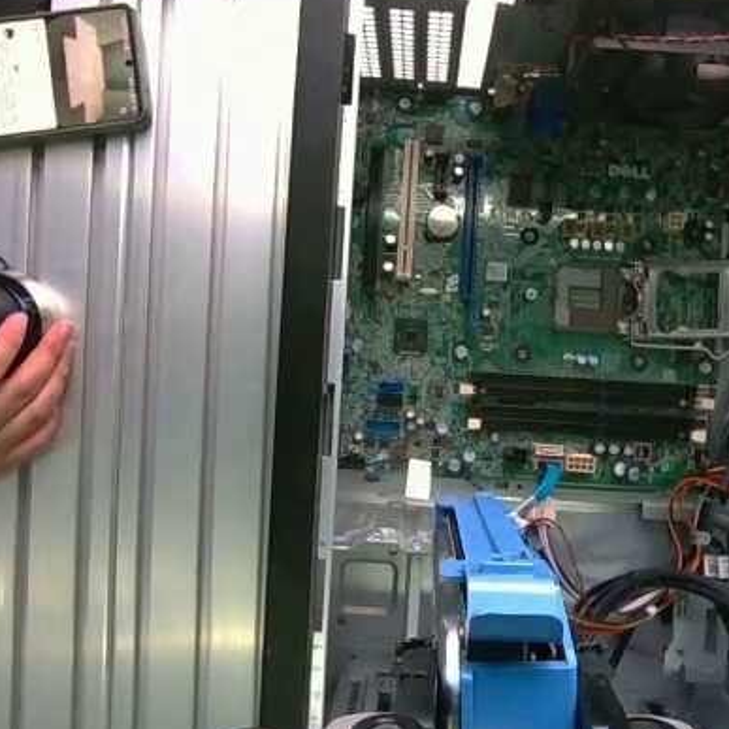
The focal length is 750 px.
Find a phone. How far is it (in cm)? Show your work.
Pixel: (38, 74)
Edge pixels: (8, 20), (22, 138)
Span in pixels = sqrt((22 - 8)**2 + (138 - 20)**2) = 119 px
Real span ~ 7.5 cm
Depth = focal length * real span / span in pixels = 750 * 7.5 / 119 = 47.3 cm
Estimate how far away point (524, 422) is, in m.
0.471
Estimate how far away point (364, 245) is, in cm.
46.9
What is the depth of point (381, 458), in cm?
47.1
